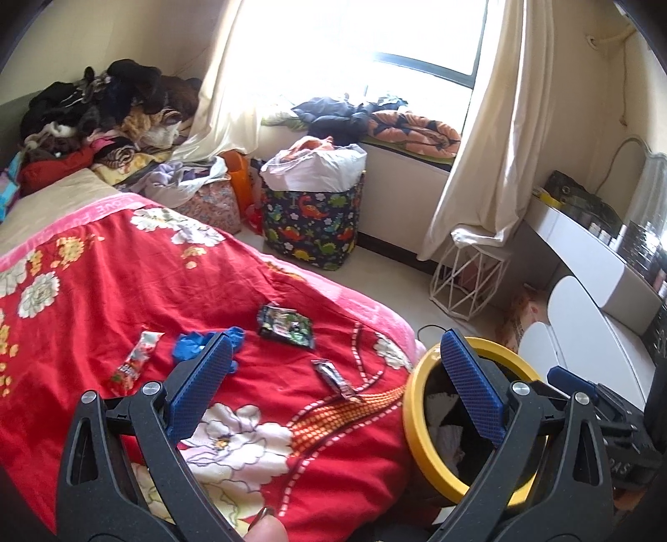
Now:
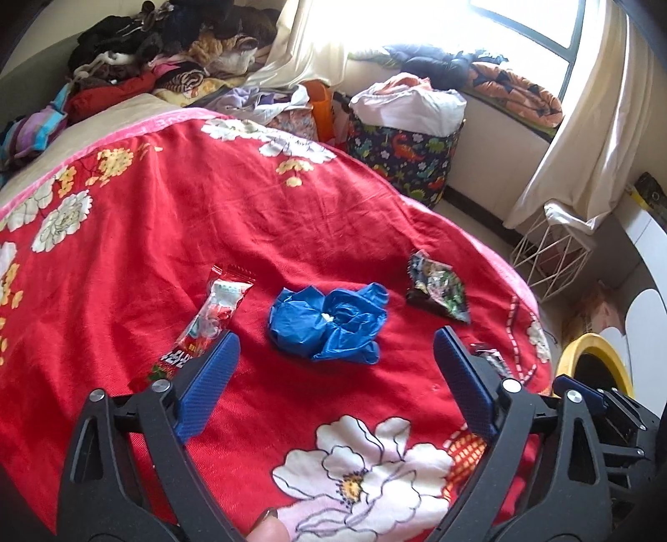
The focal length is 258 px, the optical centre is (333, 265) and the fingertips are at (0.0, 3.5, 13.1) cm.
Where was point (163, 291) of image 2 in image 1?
[116, 339]
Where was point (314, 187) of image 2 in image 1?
[204, 267]
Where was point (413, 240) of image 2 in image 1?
[267, 295]
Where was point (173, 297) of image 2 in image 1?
[122, 342]
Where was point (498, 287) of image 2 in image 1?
[342, 318]
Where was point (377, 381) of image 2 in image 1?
[236, 384]
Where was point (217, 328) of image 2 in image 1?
[146, 356]
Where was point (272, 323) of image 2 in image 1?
[173, 352]
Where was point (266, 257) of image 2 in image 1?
[172, 317]
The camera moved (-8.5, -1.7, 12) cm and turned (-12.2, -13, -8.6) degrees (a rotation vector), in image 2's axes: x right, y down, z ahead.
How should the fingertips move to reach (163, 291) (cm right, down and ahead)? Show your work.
In image 1: (116, 339)
Lens distortion: too large to triangulate
Depth by eye: about 14.3 cm
Right of the camera: about -11.3 cm
Down from the camera: about 1.7 cm
Offset = (right, down, depth) - fingertips = (-11.3, 1.7, 14.3) - (0.0, 3.5, 13.1) = (-11.3, -1.8, 1.2) cm
Would closing now pinch that exact spot? no
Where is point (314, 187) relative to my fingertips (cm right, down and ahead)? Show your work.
In image 1: (204, 267)
Lens distortion: too large to triangulate
Depth by eye: about 25.7 cm
Right of the camera: about -1.9 cm
Down from the camera: about -8.0 cm
Offset = (right, down, depth) - fingertips = (-1.9, -8.0, 25.7) - (0.0, 3.5, 13.1) = (-1.9, -11.5, 12.6) cm
Would closing now pinch that exact spot? no
